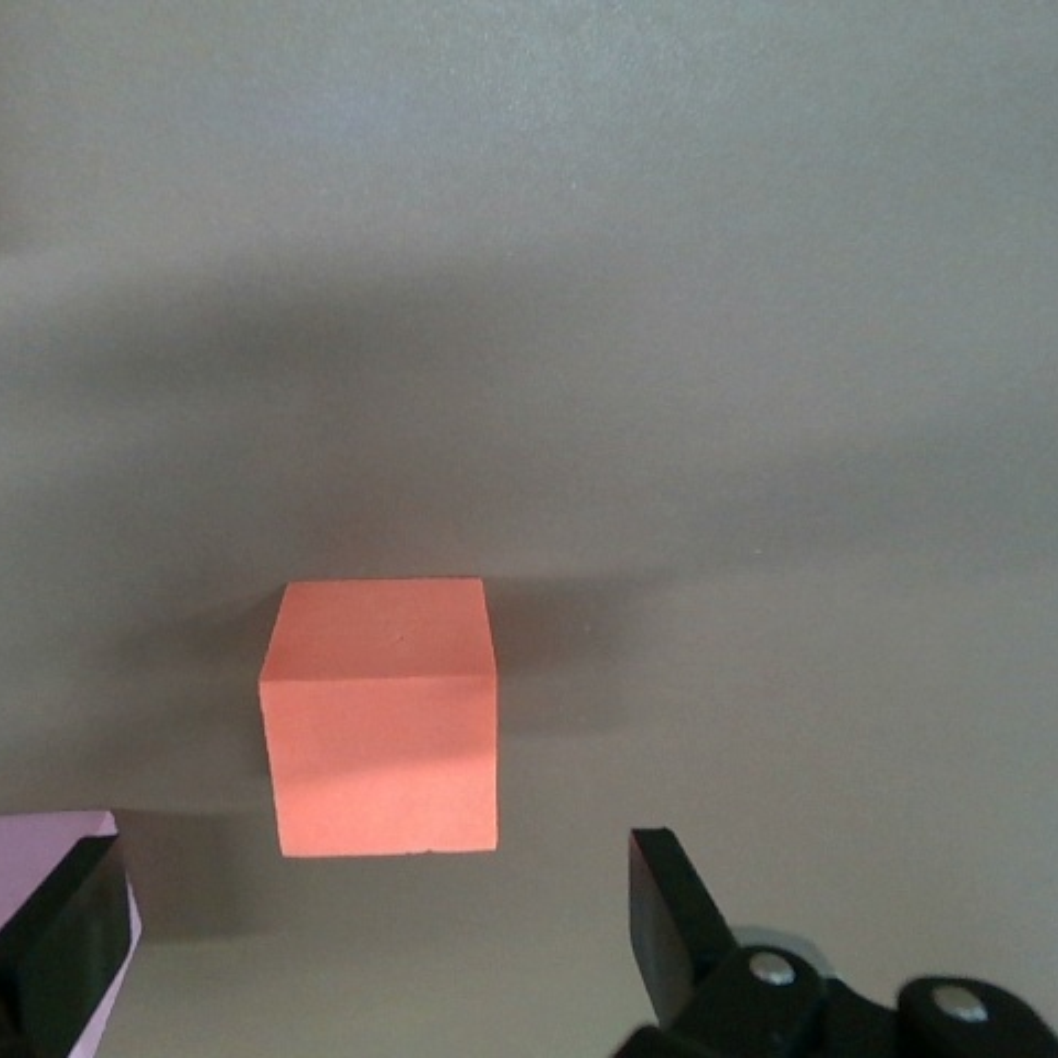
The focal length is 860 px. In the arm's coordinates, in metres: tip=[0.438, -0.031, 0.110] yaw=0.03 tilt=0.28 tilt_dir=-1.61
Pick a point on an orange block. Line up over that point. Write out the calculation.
Orange block: at (380, 666)
Going straight down, the gripper lands at: (398, 651)
Error right in the picture ≈ -0.005 m
Error up in the picture ≈ -0.002 m
Picture right, in the arm's axes = (cos(yaw), sin(yaw)) = (cos(0.03), sin(0.03)) = (1.000, 0.030)
Picture up, in the arm's axes = (-sin(yaw), cos(yaw)) = (-0.030, 1.000)
Move = error right · picture right + error up · picture up = -0.005 · (1.000, 0.030) + (-0.002) · (-0.030, 1.000) = (-0.005, -0.002) m
Goal = tip + move = (0.438, -0.031) + (-0.005, -0.002) = (0.433, -0.033) m
Length of the move = √((-0.005)² + (-0.002)²) = 0.005 m
Already lined up (within 0.02 m)? 0.005 < 0.02, so yes
